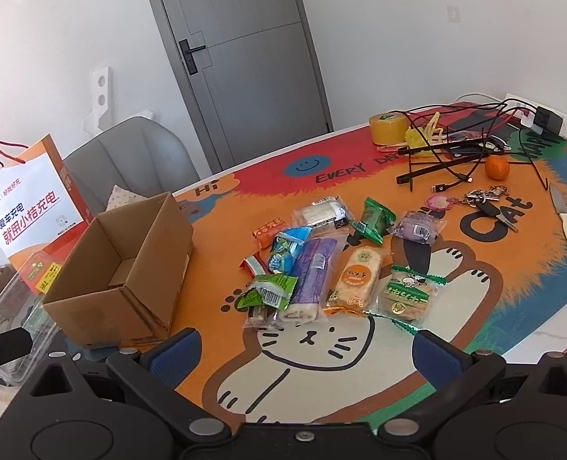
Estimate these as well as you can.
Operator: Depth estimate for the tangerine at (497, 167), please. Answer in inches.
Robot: 16.8
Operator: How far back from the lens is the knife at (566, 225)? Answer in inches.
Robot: 12.5
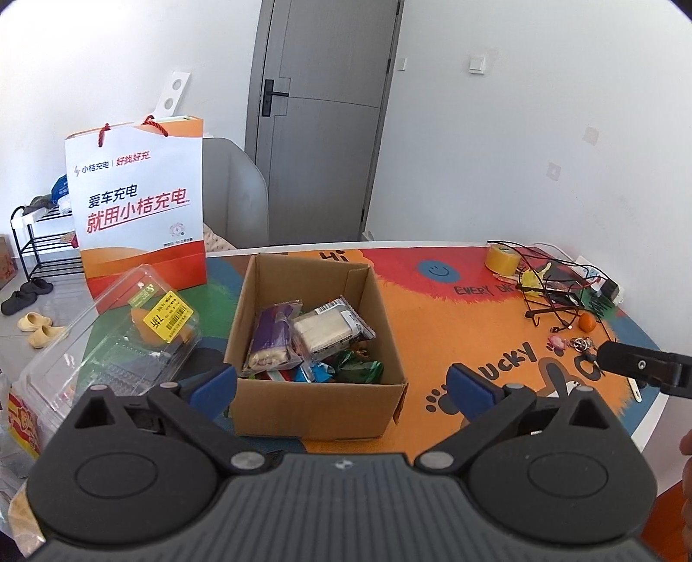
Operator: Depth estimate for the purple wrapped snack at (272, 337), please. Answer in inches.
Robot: 13.2
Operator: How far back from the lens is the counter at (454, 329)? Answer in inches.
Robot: 19.3
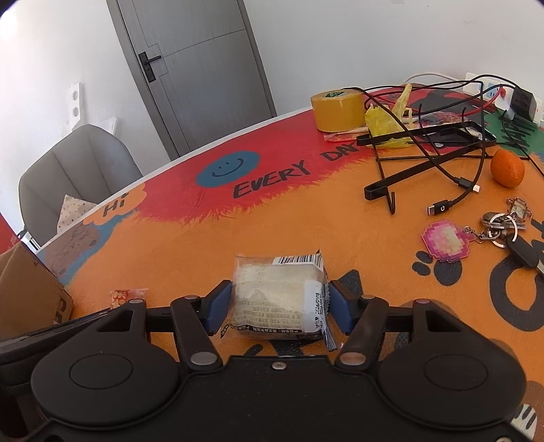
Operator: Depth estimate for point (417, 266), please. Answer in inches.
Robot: 6.3
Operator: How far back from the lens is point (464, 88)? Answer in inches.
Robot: 14.4
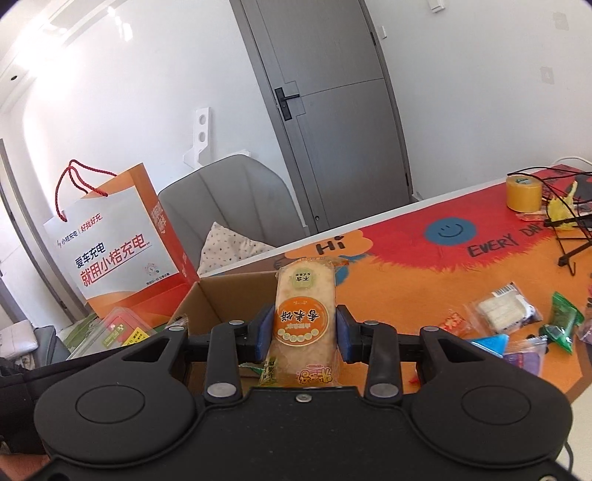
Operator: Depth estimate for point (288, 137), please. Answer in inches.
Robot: 68.8
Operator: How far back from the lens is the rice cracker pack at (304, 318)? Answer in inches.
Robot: 4.8
